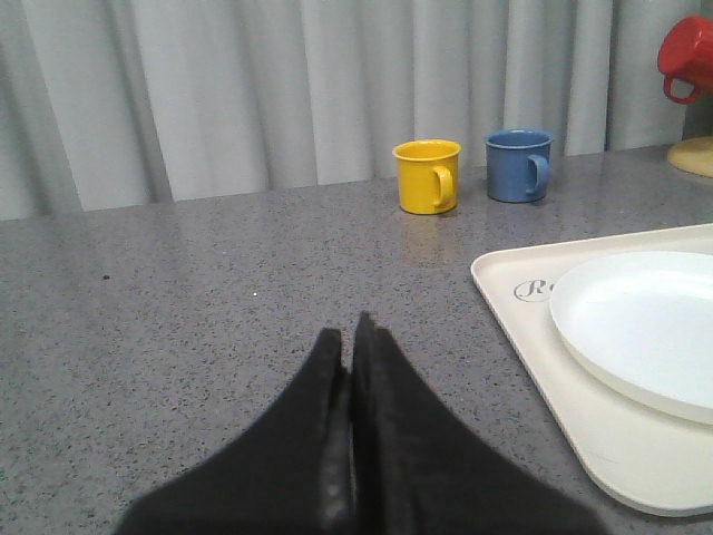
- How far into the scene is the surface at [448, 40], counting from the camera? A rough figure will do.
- It's roughly 27 inches from the lens.
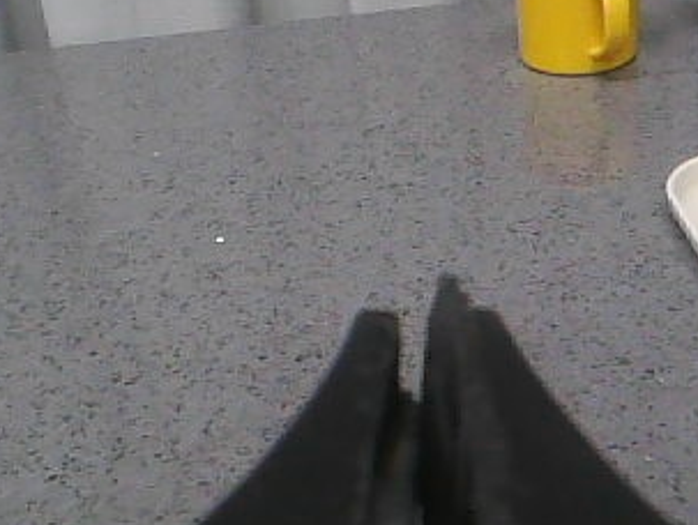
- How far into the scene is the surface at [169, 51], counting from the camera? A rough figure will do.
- It's roughly 28 inches from the lens.
